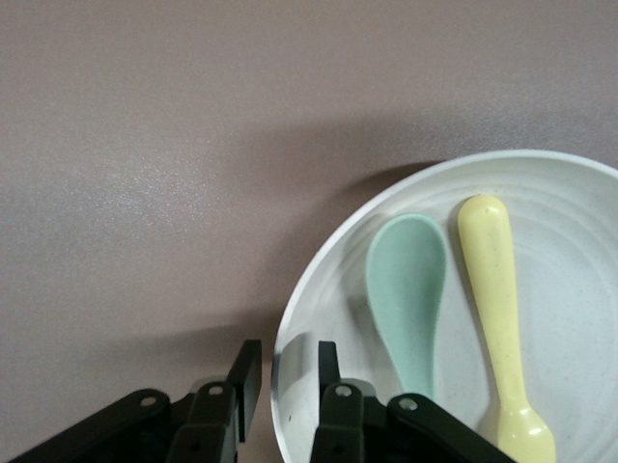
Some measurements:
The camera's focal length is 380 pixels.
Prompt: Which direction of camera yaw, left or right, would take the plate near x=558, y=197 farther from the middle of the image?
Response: left

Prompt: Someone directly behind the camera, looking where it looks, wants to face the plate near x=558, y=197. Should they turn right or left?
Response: right

